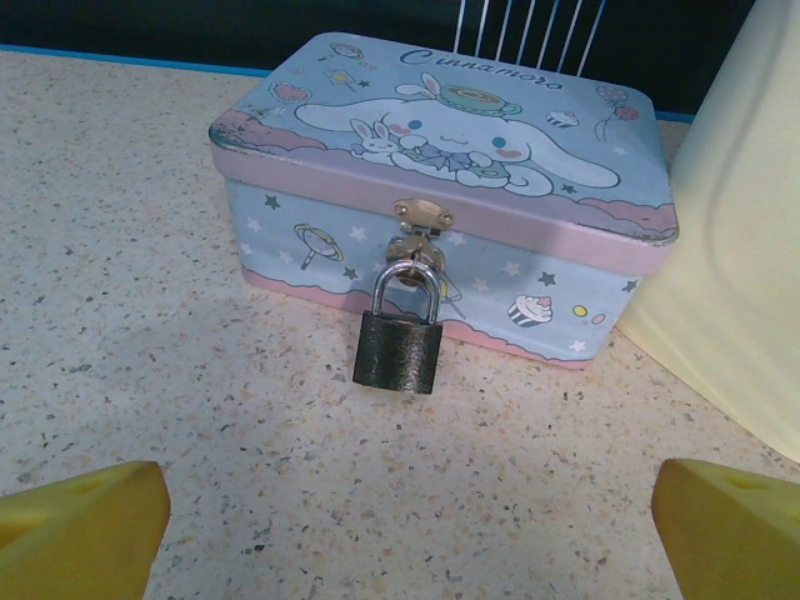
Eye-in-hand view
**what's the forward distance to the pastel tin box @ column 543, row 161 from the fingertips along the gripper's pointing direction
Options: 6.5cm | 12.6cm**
12.6cm

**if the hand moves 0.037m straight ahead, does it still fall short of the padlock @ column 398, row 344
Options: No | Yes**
Yes

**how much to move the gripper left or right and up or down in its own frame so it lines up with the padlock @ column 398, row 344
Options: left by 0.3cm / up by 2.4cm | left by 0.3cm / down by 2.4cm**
left by 0.3cm / down by 2.4cm

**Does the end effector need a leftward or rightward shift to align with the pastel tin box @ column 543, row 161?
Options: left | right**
right

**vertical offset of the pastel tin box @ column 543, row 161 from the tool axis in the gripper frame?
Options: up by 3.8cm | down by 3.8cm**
up by 3.8cm

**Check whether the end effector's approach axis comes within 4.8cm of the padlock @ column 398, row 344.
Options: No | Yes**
Yes

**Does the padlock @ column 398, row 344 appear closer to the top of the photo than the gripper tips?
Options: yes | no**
yes

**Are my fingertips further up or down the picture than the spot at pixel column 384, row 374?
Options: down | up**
down

